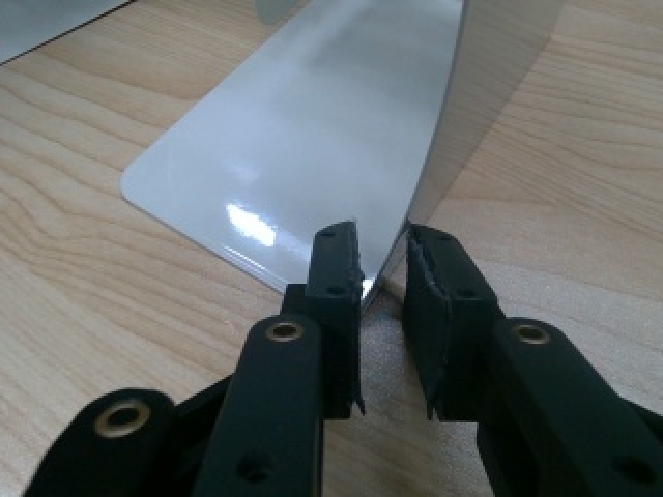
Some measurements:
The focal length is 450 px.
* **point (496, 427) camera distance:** 2.7 in
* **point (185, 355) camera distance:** 4.3 in
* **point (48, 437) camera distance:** 4.0 in
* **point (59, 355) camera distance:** 4.3 in
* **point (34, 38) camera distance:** 7.0 in
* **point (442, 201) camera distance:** 5.0 in
